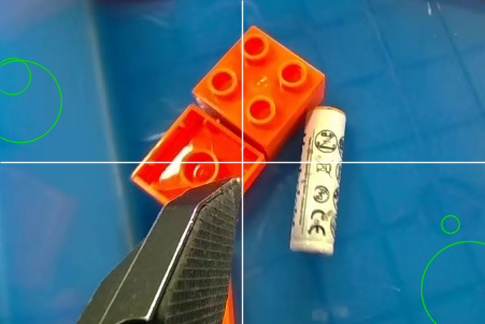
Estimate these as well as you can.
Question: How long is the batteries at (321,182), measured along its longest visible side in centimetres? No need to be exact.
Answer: About 5 cm.

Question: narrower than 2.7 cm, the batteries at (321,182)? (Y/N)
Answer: Y.

